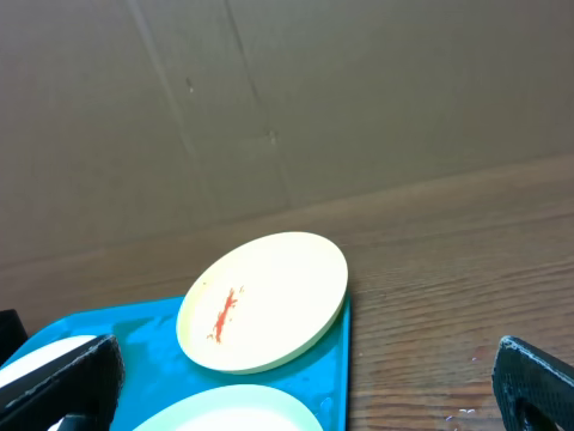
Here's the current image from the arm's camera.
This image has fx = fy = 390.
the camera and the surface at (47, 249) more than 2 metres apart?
No

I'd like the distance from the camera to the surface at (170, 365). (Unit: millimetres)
Somewhere near 393 millimetres.

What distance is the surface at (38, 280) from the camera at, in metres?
It's about 0.72 metres away.

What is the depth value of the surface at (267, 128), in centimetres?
Its depth is about 61 centimetres.

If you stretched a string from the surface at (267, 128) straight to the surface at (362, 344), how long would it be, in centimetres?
I'd say 38 centimetres.

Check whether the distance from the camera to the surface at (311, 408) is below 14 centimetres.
No

